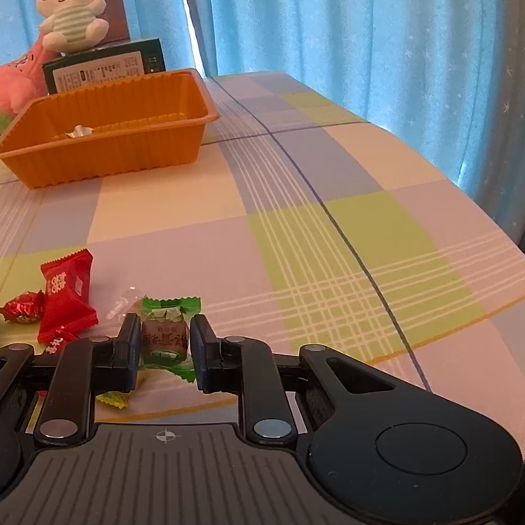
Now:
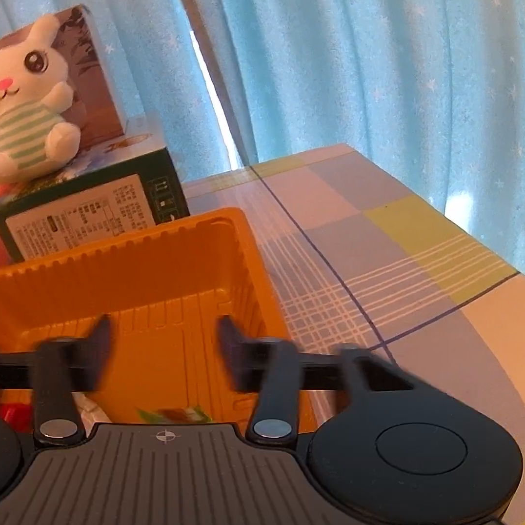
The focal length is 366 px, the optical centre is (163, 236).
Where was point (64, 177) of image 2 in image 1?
[95, 49]
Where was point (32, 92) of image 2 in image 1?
[82, 0]
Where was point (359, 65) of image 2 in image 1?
[299, 20]
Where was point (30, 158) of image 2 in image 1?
[75, 37]
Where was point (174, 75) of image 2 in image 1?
[165, 10]
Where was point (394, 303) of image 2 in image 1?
[281, 123]
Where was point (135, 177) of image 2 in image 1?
[138, 53]
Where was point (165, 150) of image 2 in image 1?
[157, 40]
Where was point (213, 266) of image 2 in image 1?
[178, 98]
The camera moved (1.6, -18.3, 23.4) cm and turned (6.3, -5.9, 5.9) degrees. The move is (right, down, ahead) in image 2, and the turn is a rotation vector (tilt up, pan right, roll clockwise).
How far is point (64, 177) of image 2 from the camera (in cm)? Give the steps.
Same point in image 1: (95, 49)
Lens distortion: too large to triangulate
Estimated depth ≈ 36.2 cm
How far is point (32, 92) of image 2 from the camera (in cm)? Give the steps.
Same point in image 1: (82, 0)
Lens distortion: too large to triangulate
Estimated depth ≈ 34.9 cm
